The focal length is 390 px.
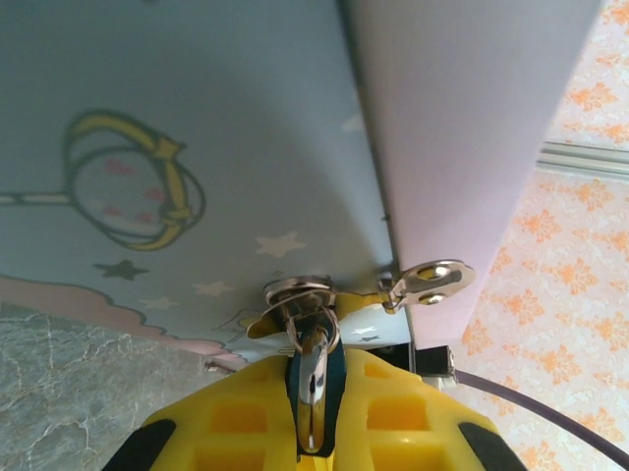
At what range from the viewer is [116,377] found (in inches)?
6.41

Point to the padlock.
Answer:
(327, 378)

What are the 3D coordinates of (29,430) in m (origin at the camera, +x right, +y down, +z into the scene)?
(-0.097, 0.067, 0.133)

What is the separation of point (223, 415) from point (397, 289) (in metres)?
0.04

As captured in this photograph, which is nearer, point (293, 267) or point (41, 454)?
point (293, 267)

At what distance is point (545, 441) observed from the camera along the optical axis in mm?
560

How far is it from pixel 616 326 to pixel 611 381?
8.1 centimetres

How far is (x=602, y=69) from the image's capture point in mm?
488

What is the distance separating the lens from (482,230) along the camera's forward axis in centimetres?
6.2

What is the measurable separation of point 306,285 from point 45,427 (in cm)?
13.1

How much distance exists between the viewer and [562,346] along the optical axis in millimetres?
588

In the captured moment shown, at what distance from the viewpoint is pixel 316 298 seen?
0.229ft

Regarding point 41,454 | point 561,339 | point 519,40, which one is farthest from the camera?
point 561,339

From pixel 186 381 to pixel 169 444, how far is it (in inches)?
6.53

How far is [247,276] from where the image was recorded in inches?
2.63

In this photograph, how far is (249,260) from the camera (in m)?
0.06

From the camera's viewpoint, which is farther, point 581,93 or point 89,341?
point 581,93

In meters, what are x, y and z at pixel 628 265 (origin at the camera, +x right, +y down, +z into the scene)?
(0.493, 0.045, 0.592)
